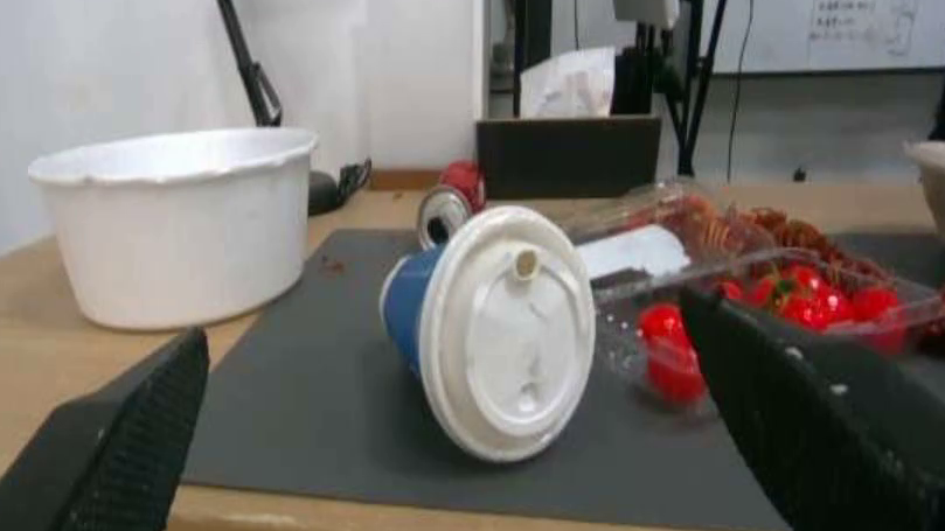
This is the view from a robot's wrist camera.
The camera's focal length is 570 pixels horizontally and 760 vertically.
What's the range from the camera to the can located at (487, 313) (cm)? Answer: The estimated depth of the can located at (487, 313) from the camera is 24.7 centimeters.
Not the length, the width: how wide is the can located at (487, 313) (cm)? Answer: The can located at (487, 313) measures 8.7 centimeters across.
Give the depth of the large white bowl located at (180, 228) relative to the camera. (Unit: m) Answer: In this image, the depth of the large white bowl located at (180, 228) is roughly 0.389 meters.
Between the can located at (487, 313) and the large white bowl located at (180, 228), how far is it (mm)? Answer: As the crow flies, the large white bowl located at (180, 228) to the can located at (487, 313) is 236 millimeters.
